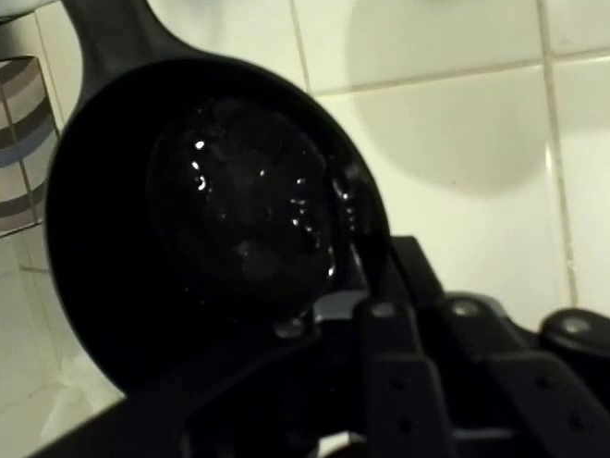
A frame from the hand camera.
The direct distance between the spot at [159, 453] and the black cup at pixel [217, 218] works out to 4.3 inches.
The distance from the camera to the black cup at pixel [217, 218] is 7.6 inches.
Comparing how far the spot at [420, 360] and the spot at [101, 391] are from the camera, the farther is the spot at [101, 391].
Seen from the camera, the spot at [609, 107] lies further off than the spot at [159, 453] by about 5.8 inches.
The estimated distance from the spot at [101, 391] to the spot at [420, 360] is 17.1 inches.
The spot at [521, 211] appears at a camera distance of 10.7 inches.
